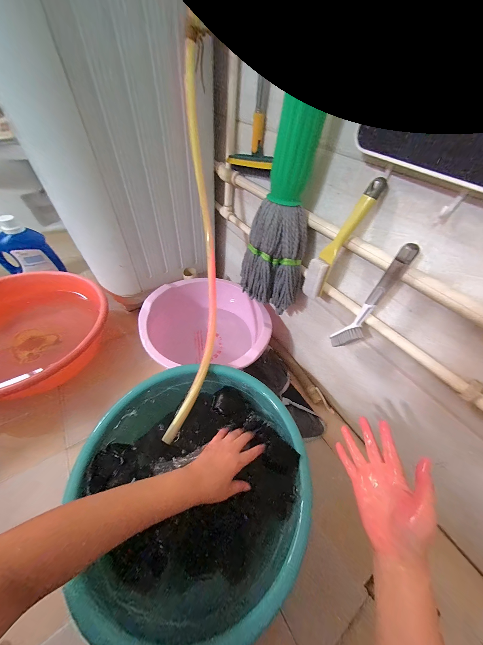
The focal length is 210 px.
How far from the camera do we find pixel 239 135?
566mm

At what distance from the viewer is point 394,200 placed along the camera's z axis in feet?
1.123

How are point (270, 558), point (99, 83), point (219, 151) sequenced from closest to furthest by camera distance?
point (270, 558) < point (99, 83) < point (219, 151)

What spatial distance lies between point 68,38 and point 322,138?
18.35 inches

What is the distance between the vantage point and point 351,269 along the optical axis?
0.452m

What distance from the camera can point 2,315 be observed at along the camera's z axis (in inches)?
26.98

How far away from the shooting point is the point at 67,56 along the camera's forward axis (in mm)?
368

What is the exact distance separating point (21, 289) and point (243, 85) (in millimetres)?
886

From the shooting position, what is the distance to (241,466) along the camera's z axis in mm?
366

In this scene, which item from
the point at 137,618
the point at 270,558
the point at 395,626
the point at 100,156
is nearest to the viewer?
the point at 395,626

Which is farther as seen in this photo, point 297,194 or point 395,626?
point 297,194

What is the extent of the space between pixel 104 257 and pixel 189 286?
290 millimetres

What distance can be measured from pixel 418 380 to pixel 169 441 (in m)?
0.515

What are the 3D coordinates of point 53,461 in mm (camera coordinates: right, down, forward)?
(-488, 361, 548)

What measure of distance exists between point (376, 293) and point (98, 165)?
2.143 ft

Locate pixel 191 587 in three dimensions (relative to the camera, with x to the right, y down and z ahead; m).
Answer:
(-0.074, 0.393, 0.313)

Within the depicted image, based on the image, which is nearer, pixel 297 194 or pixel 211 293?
pixel 297 194

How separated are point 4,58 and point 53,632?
111.0cm

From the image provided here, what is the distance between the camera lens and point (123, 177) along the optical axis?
0.522 m

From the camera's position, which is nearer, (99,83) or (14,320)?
(99,83)

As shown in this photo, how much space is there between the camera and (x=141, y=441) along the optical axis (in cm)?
43.0

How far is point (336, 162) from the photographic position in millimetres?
393

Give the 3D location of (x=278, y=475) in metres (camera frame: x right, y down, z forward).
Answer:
(0.071, 0.295, 0.406)
